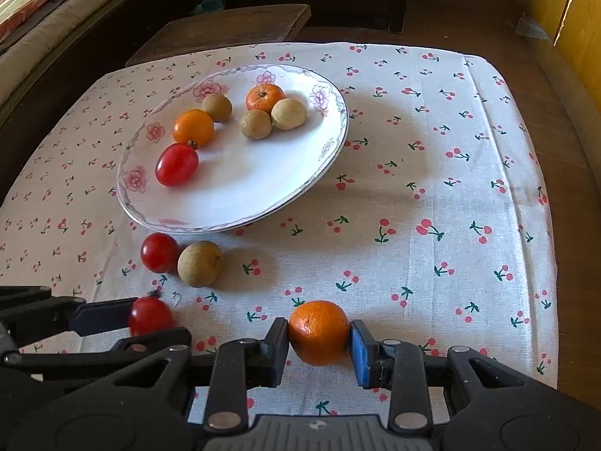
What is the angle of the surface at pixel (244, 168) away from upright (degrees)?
89 deg
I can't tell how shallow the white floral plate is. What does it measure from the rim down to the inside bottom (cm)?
3 cm
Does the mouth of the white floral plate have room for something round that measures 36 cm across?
No
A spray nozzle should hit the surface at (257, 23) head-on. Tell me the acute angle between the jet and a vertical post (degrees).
1 deg
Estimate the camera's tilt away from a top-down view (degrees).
32 deg
